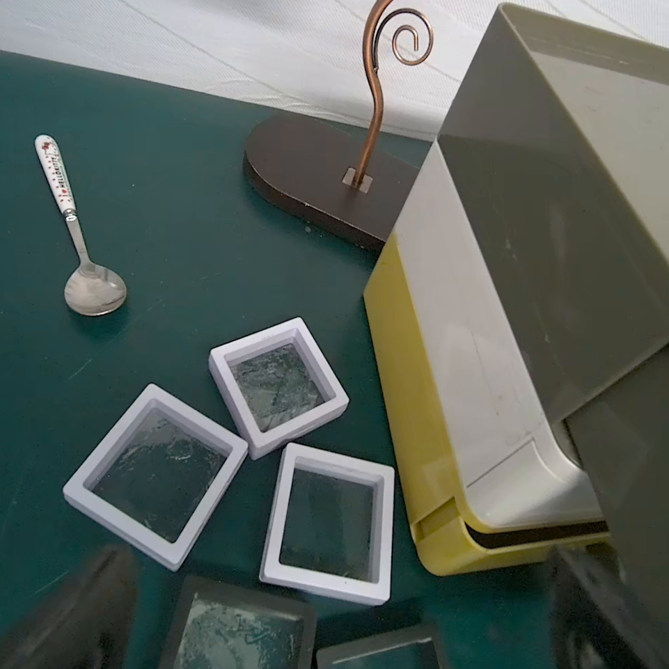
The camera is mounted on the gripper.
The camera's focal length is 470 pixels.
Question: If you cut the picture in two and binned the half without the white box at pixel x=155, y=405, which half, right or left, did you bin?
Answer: right

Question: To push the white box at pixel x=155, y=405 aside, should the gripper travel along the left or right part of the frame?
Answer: left

